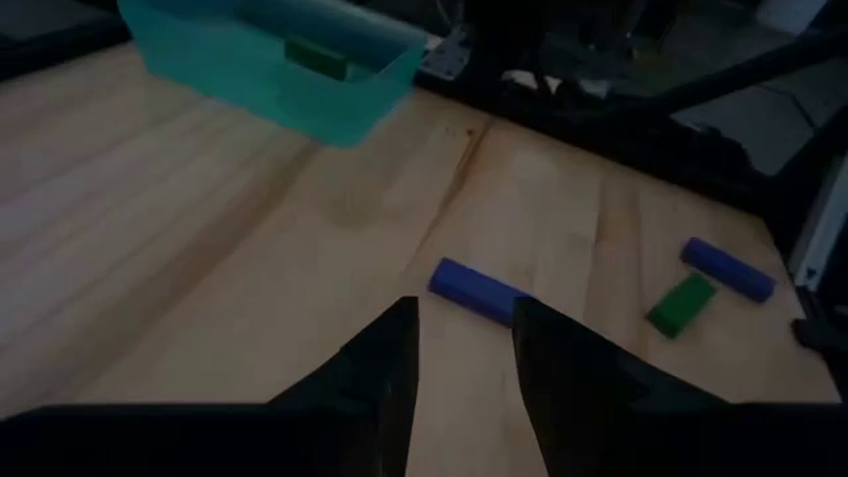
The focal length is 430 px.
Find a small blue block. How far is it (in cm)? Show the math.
Position in the image: (460, 284)
Opposite edges: (470, 308), (484, 275)
Size in the image = √((484 - 470)² + (308 - 275)²) = 36 px
Real size ≈ 2.6 cm
Depth = focal length · real size / size in the image = 430 · 2.6 / 36 = 31.1 cm
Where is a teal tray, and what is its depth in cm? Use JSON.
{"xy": [221, 40], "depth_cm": 38.1}
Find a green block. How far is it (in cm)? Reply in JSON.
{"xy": [681, 305], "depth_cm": 34.0}
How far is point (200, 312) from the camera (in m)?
0.26
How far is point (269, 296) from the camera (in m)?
0.28
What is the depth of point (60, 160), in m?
0.32
